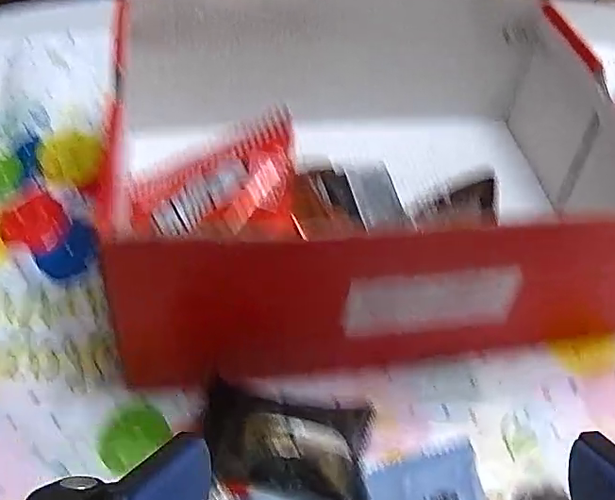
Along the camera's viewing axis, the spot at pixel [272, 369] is 33.0 cm out.
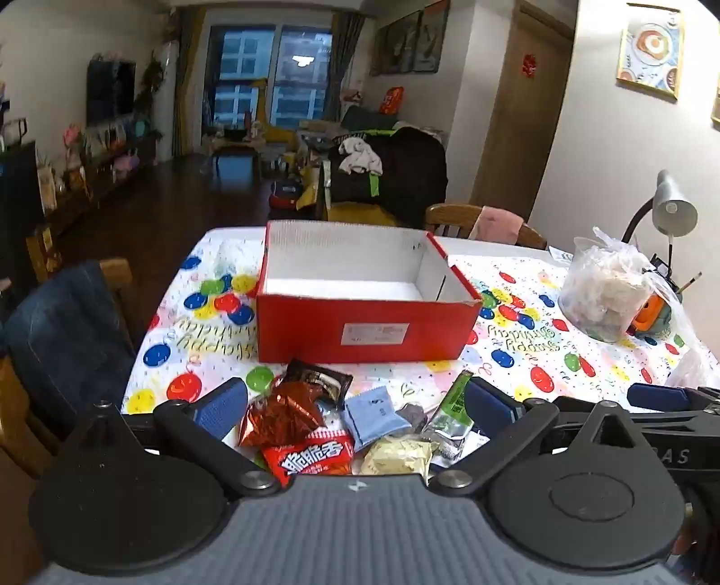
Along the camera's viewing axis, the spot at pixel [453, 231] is 112.5 cm out.
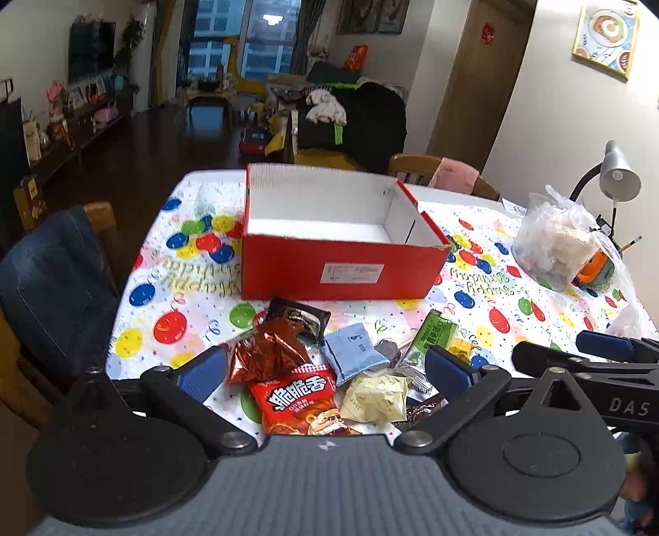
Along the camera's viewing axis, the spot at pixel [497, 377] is 8.4 cm out.
